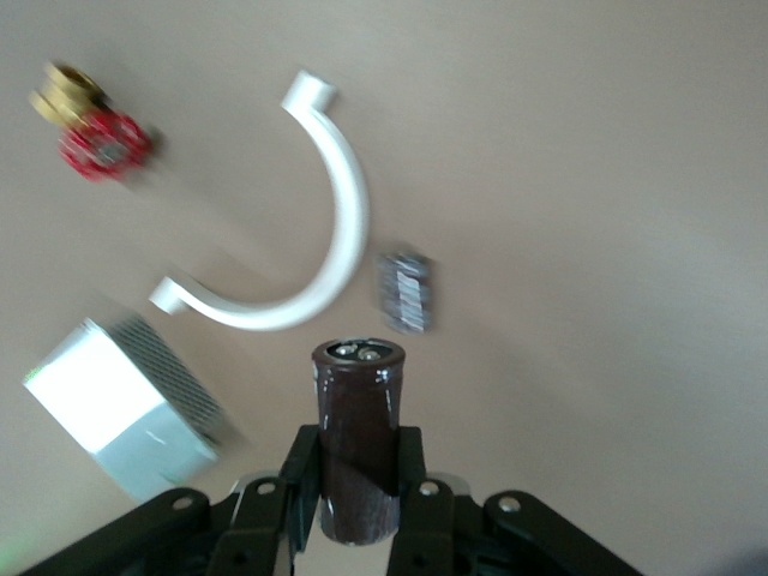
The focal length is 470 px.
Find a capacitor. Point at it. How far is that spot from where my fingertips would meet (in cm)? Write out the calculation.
Where the fingertips would meet: pixel (358, 468), depth ≈ 16.4 cm
Capacitor: pixel (358, 371), depth ≈ 14.5 cm
Forward = object depth - fingertip depth = 14.5 - 16.4 = -1.9 cm
Right of the fingertips ≈ 0.1 cm
Down from the fingertips ≈ -3.8 cm
Distance = √(forward² + right² + down²) = √((-1.9)² + 0.1² + (-3.8)²) = 4.2 cm
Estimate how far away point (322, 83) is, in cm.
28.1
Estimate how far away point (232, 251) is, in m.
0.34
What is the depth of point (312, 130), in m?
0.28
